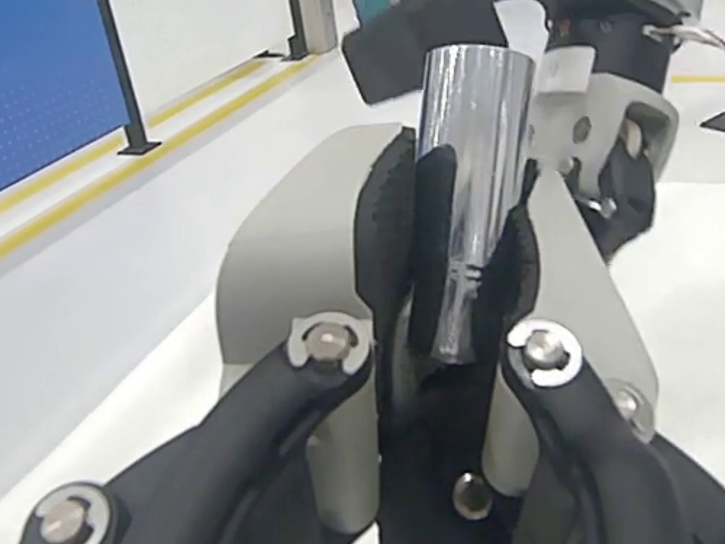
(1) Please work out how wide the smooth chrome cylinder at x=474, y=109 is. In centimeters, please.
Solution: 1.6 centimeters.
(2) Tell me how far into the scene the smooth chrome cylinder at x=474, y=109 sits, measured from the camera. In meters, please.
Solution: 0.116 meters.
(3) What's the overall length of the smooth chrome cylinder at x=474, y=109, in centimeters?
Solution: 5.2 centimeters.
